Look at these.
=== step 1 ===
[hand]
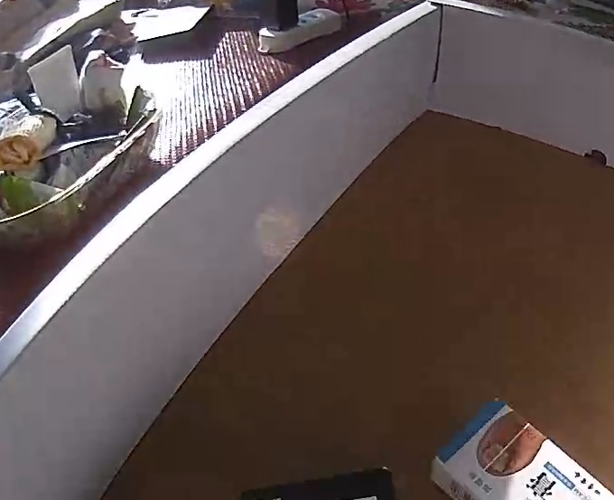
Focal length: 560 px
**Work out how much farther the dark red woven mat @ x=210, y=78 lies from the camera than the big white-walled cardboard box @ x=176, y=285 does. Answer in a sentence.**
Along the optical axis, the dark red woven mat @ x=210, y=78 is offset behind the big white-walled cardboard box @ x=176, y=285 by 0.475m.

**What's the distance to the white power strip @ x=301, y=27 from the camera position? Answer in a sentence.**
The white power strip @ x=301, y=27 sits 0.765m from the camera.

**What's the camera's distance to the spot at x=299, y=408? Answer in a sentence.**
The distance from the camera to the spot at x=299, y=408 is 0.248m.

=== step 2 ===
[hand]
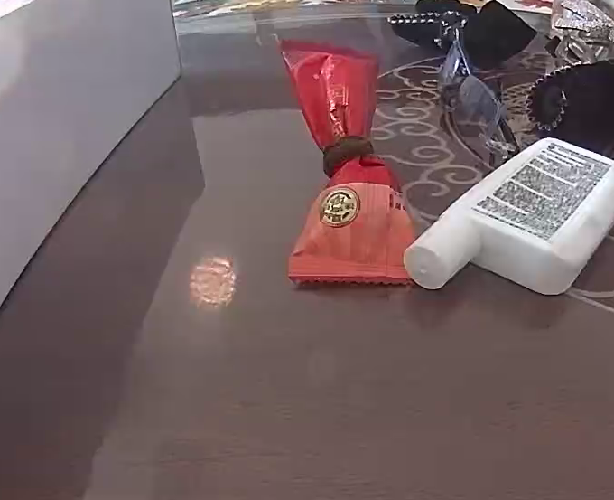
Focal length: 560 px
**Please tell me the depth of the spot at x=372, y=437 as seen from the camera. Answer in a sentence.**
The spot at x=372, y=437 is at a depth of 0.131m.

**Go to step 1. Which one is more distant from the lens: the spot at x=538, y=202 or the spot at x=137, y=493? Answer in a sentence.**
In terms of distance to the camera, between the spot at x=538, y=202 and the spot at x=137, y=493 the larger belongs to the spot at x=538, y=202.

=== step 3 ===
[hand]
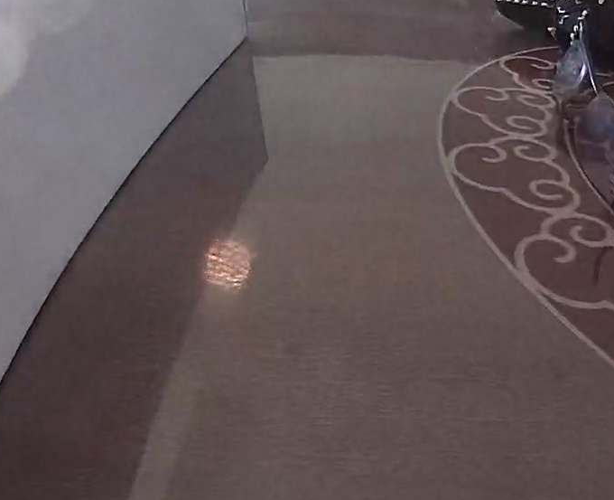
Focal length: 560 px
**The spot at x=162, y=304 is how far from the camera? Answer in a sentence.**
The depth at the spot at x=162, y=304 is 0.168m.

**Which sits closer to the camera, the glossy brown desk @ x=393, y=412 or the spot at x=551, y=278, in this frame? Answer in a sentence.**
Of the glossy brown desk @ x=393, y=412 and the spot at x=551, y=278, nearest the camera position is the glossy brown desk @ x=393, y=412.

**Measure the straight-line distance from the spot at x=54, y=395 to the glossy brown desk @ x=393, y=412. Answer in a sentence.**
The straight-line distance between the spot at x=54, y=395 and the glossy brown desk @ x=393, y=412 is 0.097m.

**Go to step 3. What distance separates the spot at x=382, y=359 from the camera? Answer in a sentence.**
Judging by eye, the spot at x=382, y=359 is 0.143m from the camera.

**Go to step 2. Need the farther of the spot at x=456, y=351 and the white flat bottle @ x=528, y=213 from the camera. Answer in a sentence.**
Comparing the white flat bottle @ x=528, y=213 and the spot at x=456, y=351, the more distant object is the white flat bottle @ x=528, y=213.

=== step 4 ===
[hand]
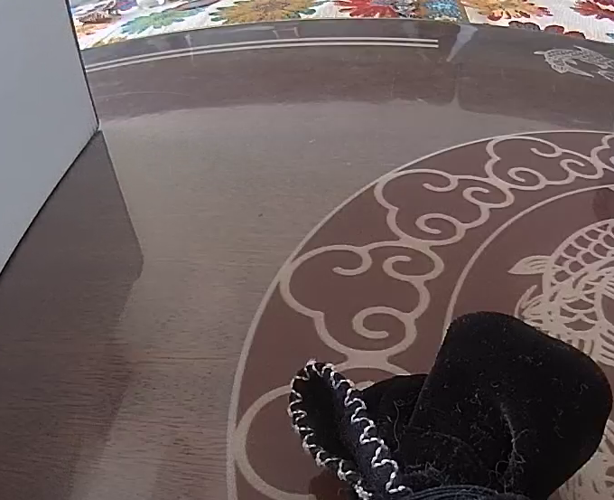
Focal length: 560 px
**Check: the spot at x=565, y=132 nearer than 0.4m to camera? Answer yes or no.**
yes

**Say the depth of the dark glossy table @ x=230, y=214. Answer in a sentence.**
The distance from the camera to the dark glossy table @ x=230, y=214 is 0.209m.

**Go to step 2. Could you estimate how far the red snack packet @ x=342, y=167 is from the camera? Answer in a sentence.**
The red snack packet @ x=342, y=167 sits 0.188m from the camera.

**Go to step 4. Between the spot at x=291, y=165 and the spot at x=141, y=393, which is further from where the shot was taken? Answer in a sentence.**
Of the two, the spot at x=141, y=393 and the spot at x=291, y=165, the farther is the spot at x=291, y=165.

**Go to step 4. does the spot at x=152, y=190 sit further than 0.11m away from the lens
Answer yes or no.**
yes

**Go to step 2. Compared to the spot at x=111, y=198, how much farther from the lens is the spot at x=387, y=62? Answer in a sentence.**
The spot at x=387, y=62 is farther from the camera than the spot at x=111, y=198 by 0.122m.

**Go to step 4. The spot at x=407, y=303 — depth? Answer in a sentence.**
Relative to the camera, the spot at x=407, y=303 sits at a depth of 0.163m.

